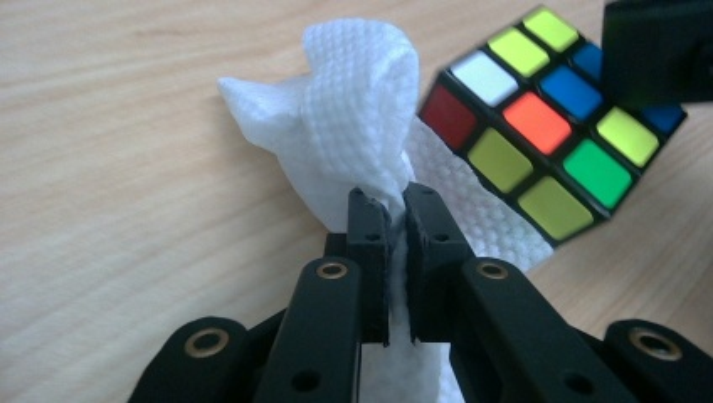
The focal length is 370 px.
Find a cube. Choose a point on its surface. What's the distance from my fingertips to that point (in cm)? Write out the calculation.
Where the fingertips would meet: at (387, 226), depth ≈ 11.4 cm
Cube: at (557, 148), depth ≈ 9.1 cm
Ahead = object depth − fingertip depth = 9.1 − 11.4 = -2.3 cm
Right of the fingertips ≈ 4.1 cm
Down from the fingertips ≈ -2.1 cm
Total distance = √(ahead² + right² + down²) = √((-2.3)² + 4.1² + (-2.1)²) = 5.1 cm
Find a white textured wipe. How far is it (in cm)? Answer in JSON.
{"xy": [330, 118], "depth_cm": 7.2}
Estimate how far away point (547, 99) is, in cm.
9.8
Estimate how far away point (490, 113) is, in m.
0.094
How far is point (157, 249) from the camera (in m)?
0.118
